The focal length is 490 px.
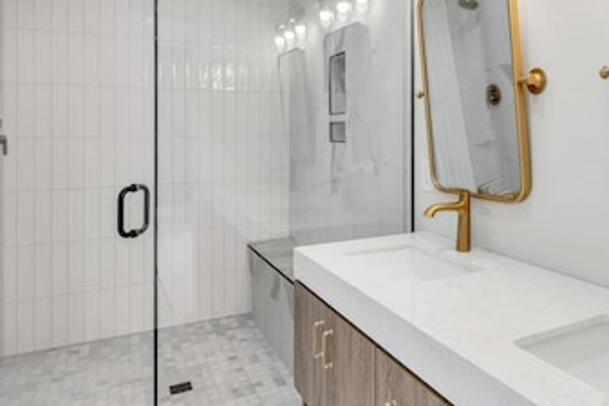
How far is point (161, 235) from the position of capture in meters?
2.43

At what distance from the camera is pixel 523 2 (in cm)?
141

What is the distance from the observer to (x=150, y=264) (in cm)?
274

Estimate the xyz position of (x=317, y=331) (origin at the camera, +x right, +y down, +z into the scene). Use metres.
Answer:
(0.06, 0.41, 1.70)

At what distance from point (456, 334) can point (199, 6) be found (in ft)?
6.17

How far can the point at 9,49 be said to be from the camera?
276 centimetres

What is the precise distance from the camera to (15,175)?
287cm

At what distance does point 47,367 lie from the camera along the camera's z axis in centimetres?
286

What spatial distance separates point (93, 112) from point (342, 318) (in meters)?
2.14

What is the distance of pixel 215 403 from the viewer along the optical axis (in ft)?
7.82

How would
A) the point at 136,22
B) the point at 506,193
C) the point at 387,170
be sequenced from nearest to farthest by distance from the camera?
the point at 506,193
the point at 387,170
the point at 136,22

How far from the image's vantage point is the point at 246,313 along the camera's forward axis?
280 centimetres

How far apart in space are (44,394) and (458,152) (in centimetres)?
216

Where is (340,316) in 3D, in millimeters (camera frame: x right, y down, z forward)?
(121, 326, 1509)

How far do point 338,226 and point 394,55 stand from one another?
0.85m

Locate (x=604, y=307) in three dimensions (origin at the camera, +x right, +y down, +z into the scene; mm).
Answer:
(729, 257, 1125)

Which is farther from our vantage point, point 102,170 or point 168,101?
point 102,170

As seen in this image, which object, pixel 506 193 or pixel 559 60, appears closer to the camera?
pixel 559 60

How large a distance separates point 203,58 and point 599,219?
180 cm

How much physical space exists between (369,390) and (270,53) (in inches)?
64.5

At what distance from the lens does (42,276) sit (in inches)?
121

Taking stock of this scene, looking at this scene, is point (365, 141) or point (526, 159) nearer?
point (526, 159)

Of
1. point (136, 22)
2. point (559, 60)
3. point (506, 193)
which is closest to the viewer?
point (559, 60)
